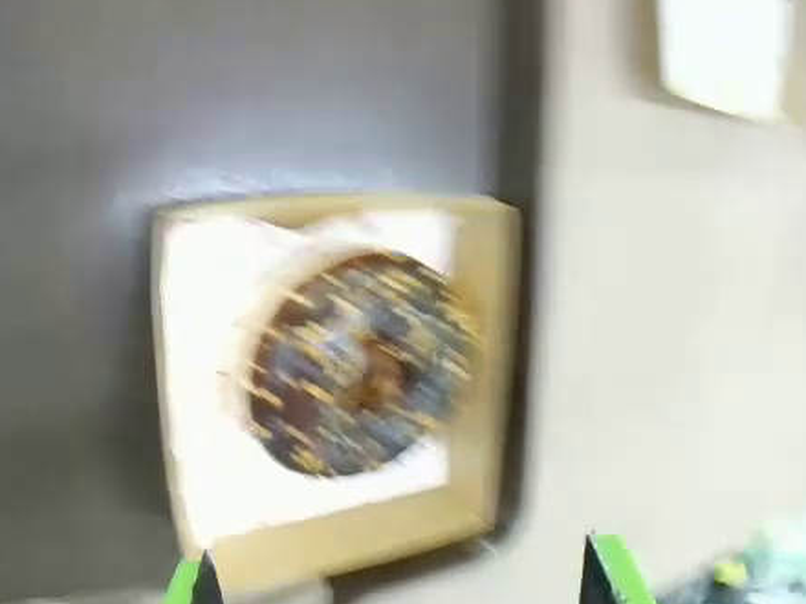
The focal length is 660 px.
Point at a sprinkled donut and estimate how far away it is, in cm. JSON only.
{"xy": [361, 365], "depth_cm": 24.1}
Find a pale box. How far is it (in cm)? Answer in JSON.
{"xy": [724, 6], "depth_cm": 33.3}
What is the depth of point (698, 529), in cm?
44.5
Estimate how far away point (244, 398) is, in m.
0.230
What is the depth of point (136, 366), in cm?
23.7
